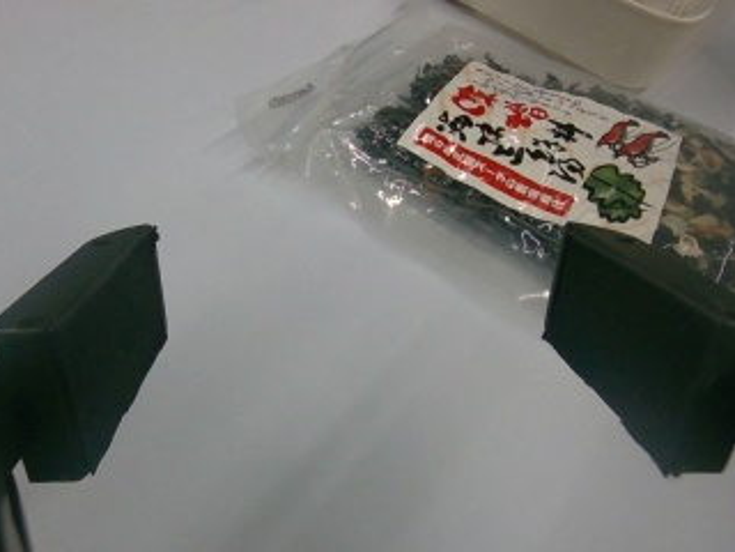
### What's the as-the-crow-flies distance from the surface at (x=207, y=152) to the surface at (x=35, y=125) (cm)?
9.0

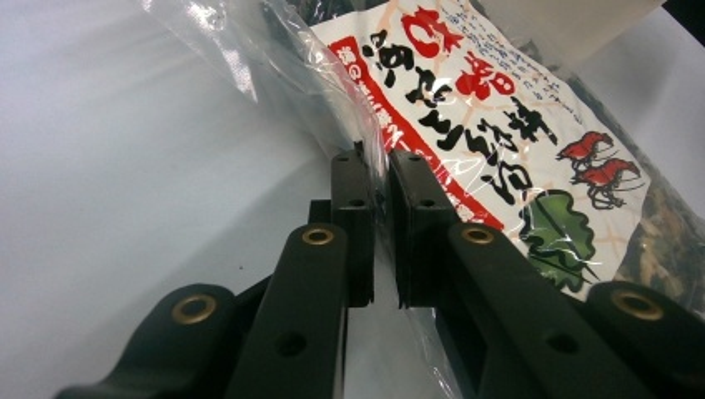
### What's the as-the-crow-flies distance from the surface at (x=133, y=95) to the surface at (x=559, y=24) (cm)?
19.8

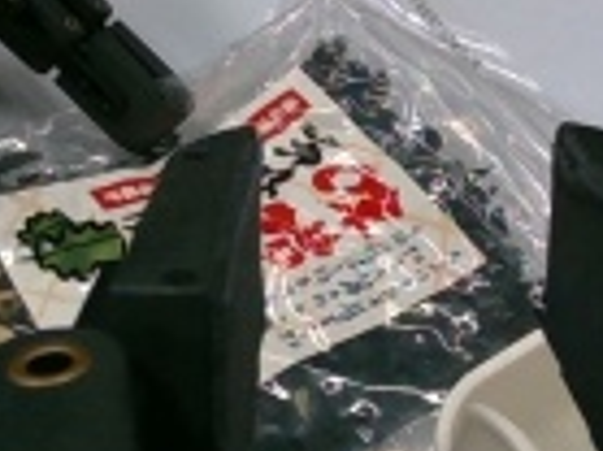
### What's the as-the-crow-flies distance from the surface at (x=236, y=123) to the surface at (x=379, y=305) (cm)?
8.8

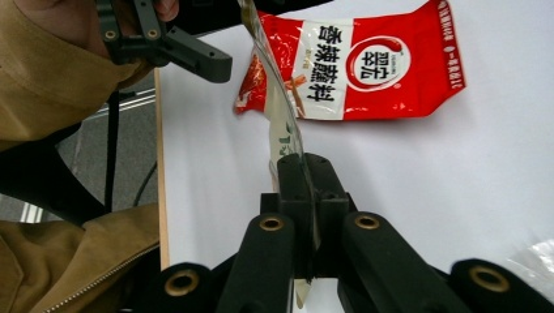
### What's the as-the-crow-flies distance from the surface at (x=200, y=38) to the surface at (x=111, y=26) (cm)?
21.5

